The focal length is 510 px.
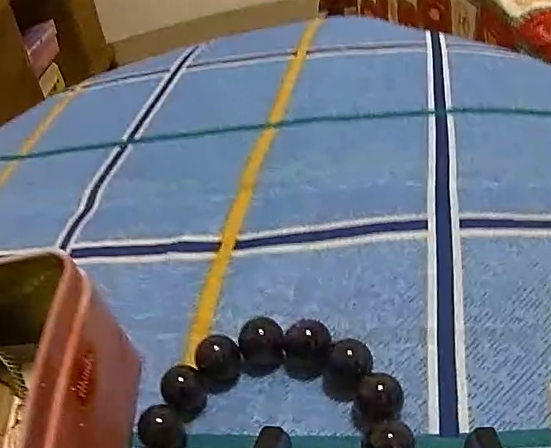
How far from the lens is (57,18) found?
1.566 m

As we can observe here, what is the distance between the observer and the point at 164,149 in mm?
247

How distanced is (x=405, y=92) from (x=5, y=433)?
0.227 m

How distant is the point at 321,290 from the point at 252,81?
158mm

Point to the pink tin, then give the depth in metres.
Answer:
(79,402), 0.118 metres

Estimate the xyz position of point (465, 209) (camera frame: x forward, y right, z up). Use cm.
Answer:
(17.5, 6.8, 0.6)

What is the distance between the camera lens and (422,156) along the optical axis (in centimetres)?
20.2

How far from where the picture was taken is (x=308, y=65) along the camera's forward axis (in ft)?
0.925

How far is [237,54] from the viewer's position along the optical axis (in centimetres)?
31.3

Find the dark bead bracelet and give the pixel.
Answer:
[383, 446]

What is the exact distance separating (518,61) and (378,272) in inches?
6.85

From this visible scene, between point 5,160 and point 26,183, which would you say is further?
point 5,160

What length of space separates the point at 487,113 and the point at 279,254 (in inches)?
4.71

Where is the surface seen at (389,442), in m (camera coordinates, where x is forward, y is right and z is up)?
(0.114, 0.027, -0.053)

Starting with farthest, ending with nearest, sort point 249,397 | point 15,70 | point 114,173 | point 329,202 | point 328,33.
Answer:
point 15,70 → point 328,33 → point 114,173 → point 329,202 → point 249,397

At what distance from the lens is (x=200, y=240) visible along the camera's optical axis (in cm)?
19.5

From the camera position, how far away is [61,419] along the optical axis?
10.8 centimetres

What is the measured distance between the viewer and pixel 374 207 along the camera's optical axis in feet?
0.608

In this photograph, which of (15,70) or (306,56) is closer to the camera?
(306,56)
